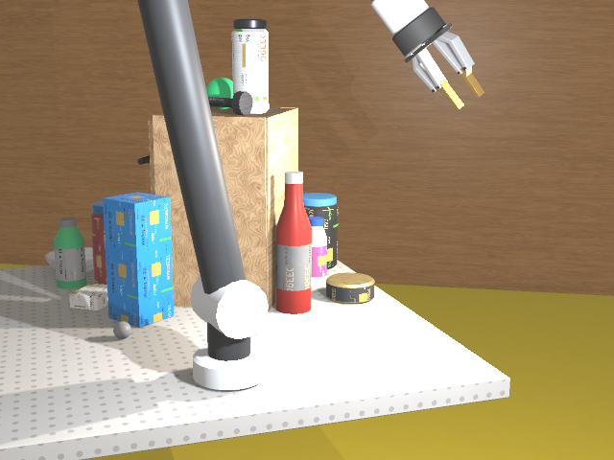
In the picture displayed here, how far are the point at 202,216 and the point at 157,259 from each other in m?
0.31

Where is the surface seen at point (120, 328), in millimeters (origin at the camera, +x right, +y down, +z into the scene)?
(-276, 146, 1163)

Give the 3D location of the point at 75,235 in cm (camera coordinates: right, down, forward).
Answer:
(-41.7, 1.0, 141.4)

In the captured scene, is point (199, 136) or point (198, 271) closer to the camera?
point (199, 136)

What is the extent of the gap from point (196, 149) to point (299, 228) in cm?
37.6

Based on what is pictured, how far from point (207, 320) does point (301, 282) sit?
0.31 meters

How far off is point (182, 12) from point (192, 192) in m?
0.21

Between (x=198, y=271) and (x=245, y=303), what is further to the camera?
(x=198, y=271)

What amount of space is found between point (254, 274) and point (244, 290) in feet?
1.03

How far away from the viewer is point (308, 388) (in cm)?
100.9

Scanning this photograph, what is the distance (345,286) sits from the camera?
1341 millimetres

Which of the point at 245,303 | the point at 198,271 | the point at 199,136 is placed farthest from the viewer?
the point at 198,271

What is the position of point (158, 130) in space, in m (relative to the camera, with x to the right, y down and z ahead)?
(-0.240, -0.161, 1.273)

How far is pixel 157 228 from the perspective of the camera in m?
1.22

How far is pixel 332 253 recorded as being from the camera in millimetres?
1559

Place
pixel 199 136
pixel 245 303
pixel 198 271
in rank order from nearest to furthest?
1. pixel 199 136
2. pixel 245 303
3. pixel 198 271

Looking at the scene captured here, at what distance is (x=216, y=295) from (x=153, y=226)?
28.4cm

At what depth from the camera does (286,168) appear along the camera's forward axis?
1.39m

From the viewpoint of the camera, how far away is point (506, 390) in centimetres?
105.3

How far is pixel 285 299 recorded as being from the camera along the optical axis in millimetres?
1293

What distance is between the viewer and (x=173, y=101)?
2.971 feet

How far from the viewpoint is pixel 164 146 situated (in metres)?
1.28

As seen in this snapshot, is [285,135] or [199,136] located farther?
[285,135]
